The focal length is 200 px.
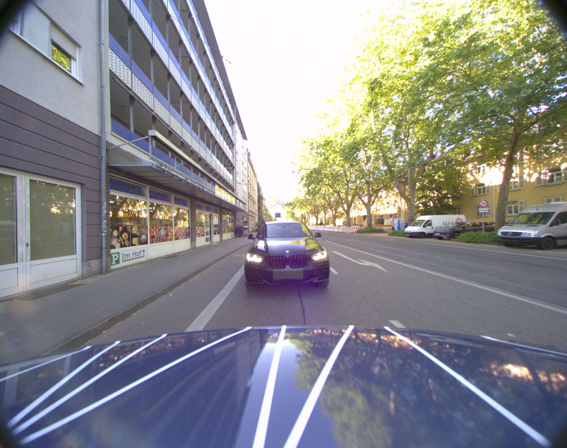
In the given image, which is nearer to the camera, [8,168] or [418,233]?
[8,168]

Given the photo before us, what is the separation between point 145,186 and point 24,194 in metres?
3.70

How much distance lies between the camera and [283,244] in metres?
5.16

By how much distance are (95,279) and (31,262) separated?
1.48 m

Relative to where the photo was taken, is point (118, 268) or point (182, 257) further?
point (182, 257)

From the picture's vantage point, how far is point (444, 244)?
49.1 feet

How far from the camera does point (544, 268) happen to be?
266 inches

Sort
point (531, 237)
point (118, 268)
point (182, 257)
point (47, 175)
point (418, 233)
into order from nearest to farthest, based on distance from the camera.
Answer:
1. point (47, 175)
2. point (118, 268)
3. point (182, 257)
4. point (531, 237)
5. point (418, 233)

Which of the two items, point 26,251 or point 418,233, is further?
point 418,233

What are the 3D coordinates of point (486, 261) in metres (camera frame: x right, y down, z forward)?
(8.34, 1.44, 8.23)

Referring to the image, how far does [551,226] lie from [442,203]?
21074 millimetres

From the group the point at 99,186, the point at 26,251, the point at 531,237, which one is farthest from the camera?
the point at 531,237

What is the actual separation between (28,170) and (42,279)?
233cm

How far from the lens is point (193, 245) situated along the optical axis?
1202cm

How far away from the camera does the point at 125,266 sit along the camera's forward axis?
22.1ft

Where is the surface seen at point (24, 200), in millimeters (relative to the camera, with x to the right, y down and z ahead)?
(-5288, -522, 4041)

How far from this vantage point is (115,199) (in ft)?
20.8

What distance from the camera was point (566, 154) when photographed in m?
19.1

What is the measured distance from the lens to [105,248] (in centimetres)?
582

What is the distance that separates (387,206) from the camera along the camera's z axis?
49.1m

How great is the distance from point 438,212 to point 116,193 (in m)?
37.5

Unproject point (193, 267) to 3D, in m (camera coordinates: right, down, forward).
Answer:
(-3.45, 1.57, 7.55)

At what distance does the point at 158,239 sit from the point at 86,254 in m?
3.49
